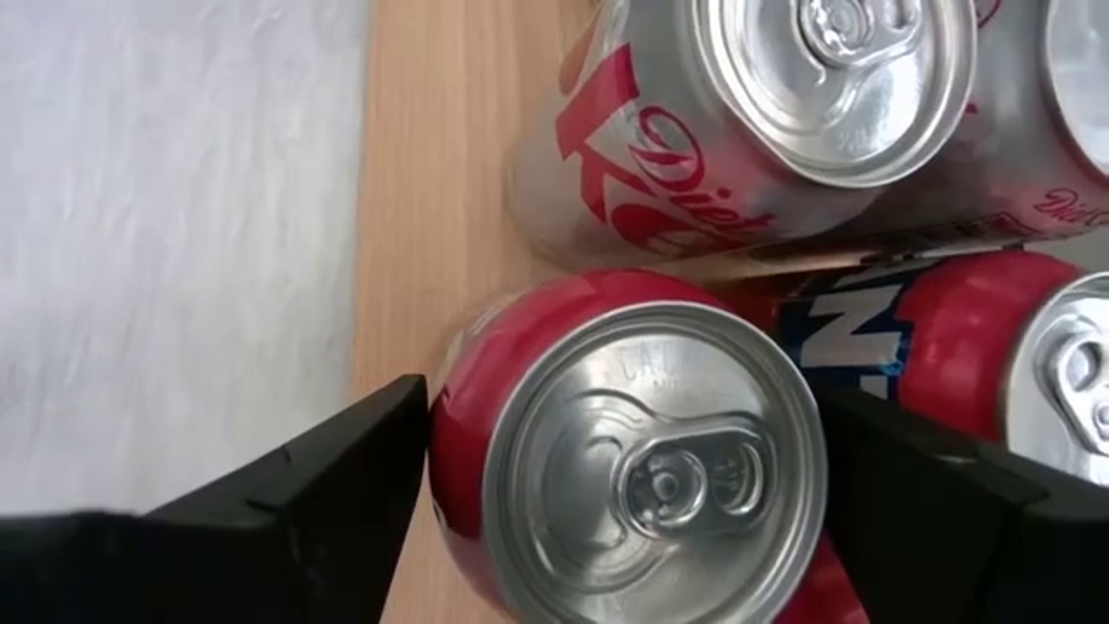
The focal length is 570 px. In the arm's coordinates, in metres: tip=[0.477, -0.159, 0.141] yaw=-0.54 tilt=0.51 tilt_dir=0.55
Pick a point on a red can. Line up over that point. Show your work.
Red can: pixel (628, 432)
Going straight down, the gripper lands at: (609, 408)
Offset right in the picture ≈ -0.006 m, ignoring height (the point only appears right of the landing spot because of the viewpoint)
Offset up in the picture ≈ -0.001 m
Picture right, in the arm's axes = (cos(yaw), sin(yaw)) = (cos(-0.54), sin(-0.54)) = (0.858, -0.514)
Picture up, in the arm's axes = (-sin(yaw), cos(yaw)) = (0.514, 0.858)
Move = offset right × picture right + offset up × picture up = -0.006 × (0.858, -0.514) + (-0.001) × (0.514, 0.858) = (-0.006, 0.002) m
Target = tip + move = (0.477, -0.159) + (-0.006, 0.002) = (0.471, -0.157) m
Length of the move = √((-0.006)² + 0.002²) = 0.006 m
Lined up already (within 0.02 m)? 0.006 < 0.02, so yes
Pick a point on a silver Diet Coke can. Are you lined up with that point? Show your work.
Silver Diet Coke can: pixel (761, 120)
Going straight down, the gripper lands at: (609, 408)
Offset right in the picture ≈ 0.019 m
Offset up in the picture ≈ 0.050 m
Picture right, in the arm's axes = (cos(yaw), sin(yaw)) = (cos(-0.54), sin(-0.54)) = (0.858, -0.514)
Picture up, in the arm's axes = (-sin(yaw), cos(yaw)) = (0.514, 0.858)
Move = offset right × picture right + offset up × picture up = 0.019 × (0.858, -0.514) + 0.050 × (0.514, 0.858) = (0.042, 0.033) m
Target = tip + move = (0.477, -0.159) + (0.042, 0.033) = (0.519, -0.126) m
Length of the move = √(0.042² + 0.033²) = 0.053 m
Lined up (within 0.02 m)? 0.053 ≥ 0.02, so no
